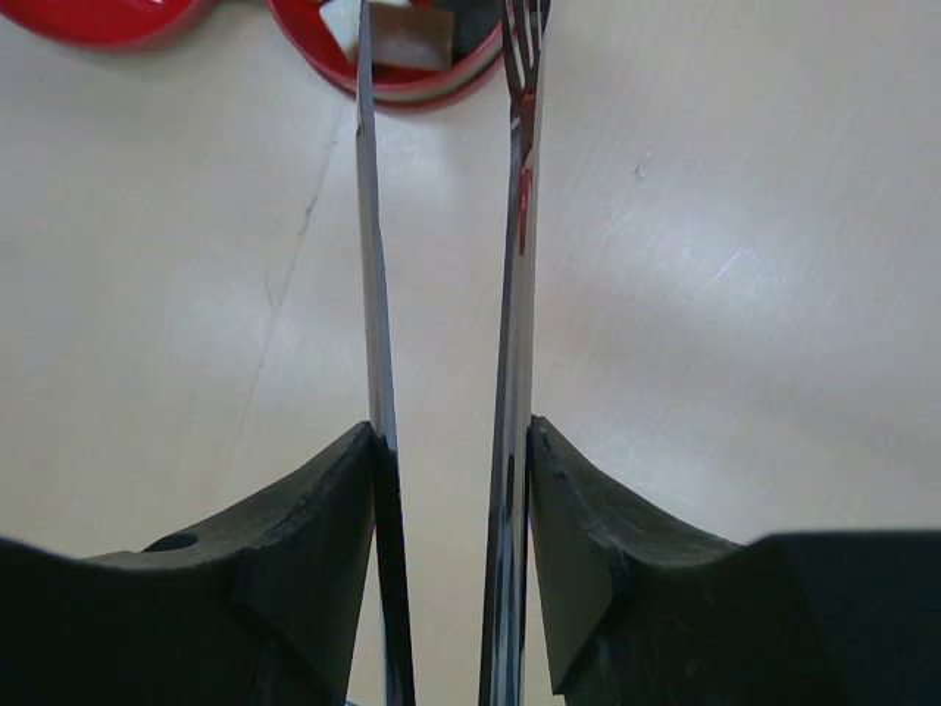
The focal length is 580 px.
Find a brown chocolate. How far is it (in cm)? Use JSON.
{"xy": [413, 36], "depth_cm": 22.1}
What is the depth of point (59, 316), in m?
0.30
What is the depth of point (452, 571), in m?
0.31
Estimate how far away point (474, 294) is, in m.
0.28
